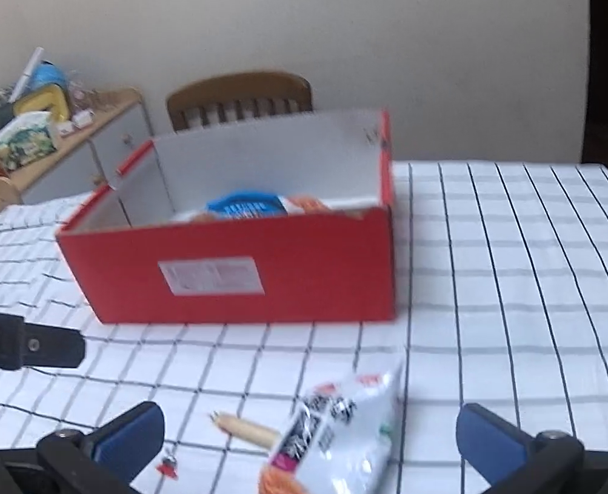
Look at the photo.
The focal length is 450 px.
### Estimate how far from the lens the white snack bag located at [341, 458] is. Measure in m.
0.226 m.

### the point at [432, 227] or the tiny red scrap located at [168, 467] nearer to camera
The tiny red scrap located at [168, 467].

### Out of the small tan stick-shaped snack located at [247, 427] and the table located at [565, 276], which is closer in?
The small tan stick-shaped snack.

### Distance of the red box located at [238, 276] from the lens? Measure in m.
0.338 m.

### What's the 3D distance the small tan stick-shaped snack located at [247, 427] to the table located at [565, 276]? Measure in m.
0.298 m.

